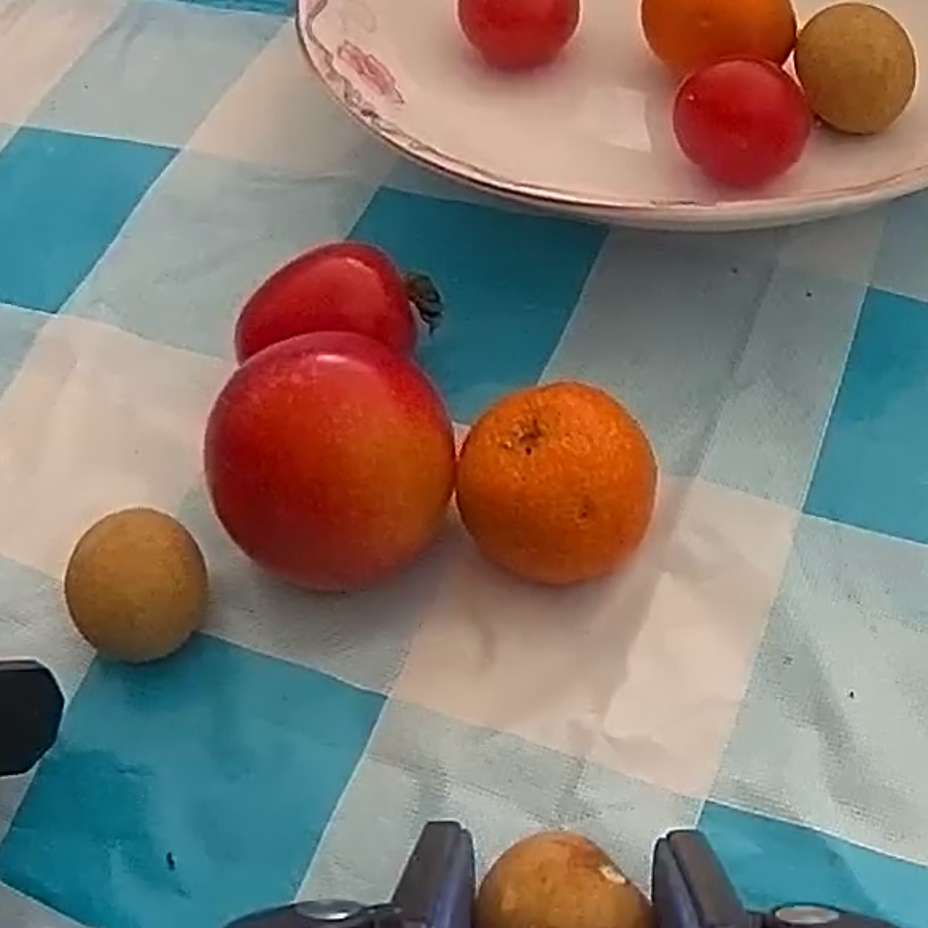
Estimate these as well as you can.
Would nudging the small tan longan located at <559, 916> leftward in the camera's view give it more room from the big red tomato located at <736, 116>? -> Yes
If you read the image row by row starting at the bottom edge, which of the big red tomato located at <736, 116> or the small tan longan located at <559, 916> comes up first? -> The small tan longan
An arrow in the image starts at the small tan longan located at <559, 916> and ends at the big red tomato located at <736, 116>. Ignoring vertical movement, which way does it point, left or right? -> Right
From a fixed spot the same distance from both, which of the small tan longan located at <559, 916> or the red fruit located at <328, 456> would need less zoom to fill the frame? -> The red fruit
